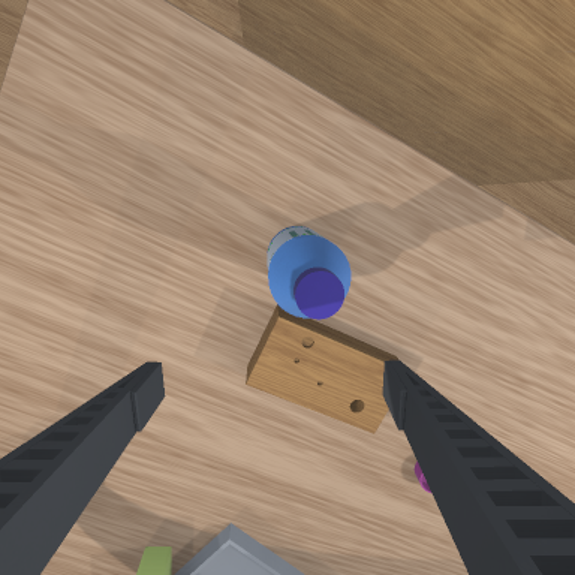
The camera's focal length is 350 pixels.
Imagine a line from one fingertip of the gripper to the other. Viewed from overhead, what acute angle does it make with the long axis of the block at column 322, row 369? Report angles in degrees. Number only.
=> 26
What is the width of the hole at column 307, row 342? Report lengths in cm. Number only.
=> 1.2
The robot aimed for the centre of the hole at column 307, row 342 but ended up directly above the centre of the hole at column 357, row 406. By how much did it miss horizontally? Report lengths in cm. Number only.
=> 8.8
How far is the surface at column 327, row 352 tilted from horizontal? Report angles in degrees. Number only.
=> 0
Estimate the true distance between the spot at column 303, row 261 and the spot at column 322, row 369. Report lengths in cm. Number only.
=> 15.4
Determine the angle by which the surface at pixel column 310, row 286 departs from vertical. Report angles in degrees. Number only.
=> 89
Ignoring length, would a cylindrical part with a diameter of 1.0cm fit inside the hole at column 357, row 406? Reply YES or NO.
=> YES
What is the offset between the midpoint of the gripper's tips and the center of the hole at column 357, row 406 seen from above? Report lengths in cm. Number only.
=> 16.2
